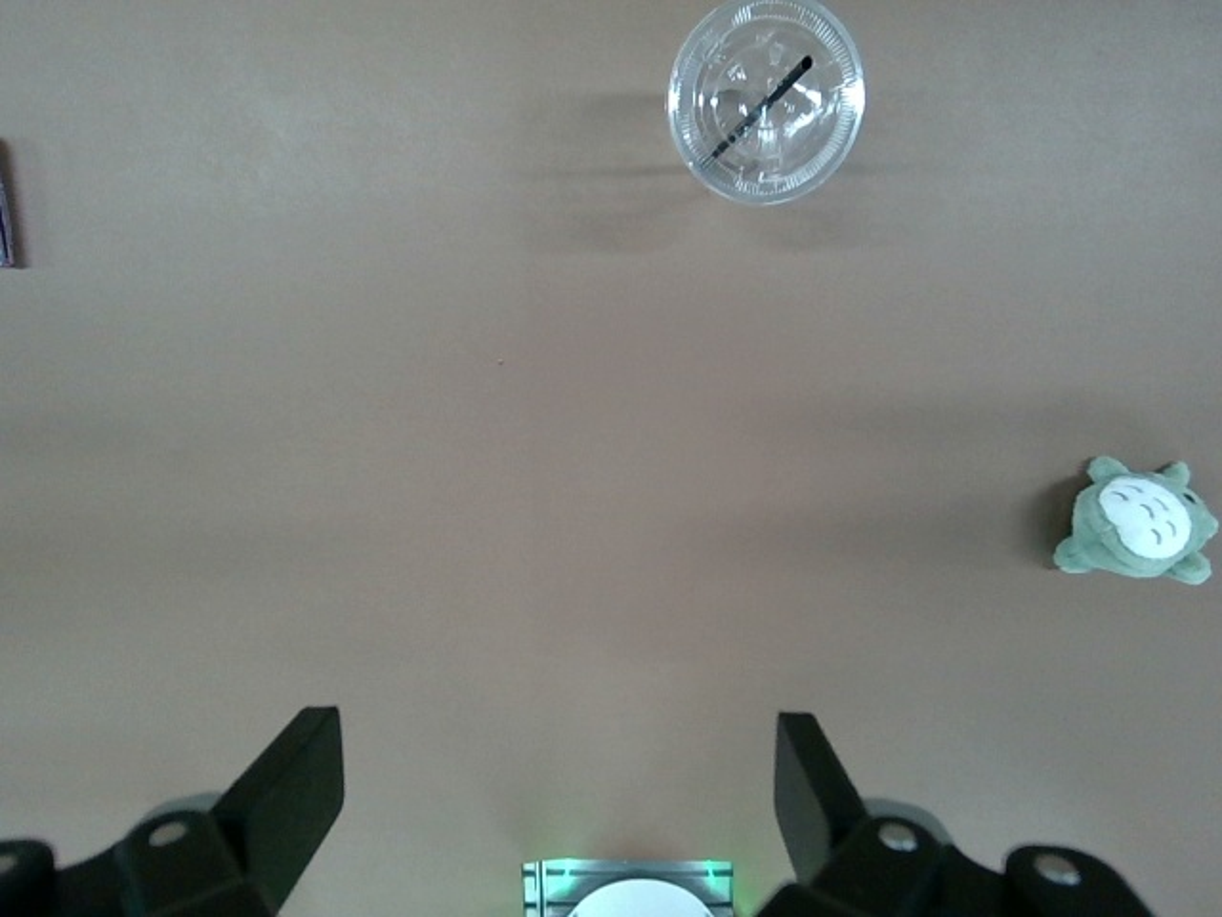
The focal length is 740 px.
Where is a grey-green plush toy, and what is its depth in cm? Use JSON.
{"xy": [1138, 520], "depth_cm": 52.1}
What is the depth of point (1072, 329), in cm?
53.2
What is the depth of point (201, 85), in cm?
49.6
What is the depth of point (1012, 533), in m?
0.574
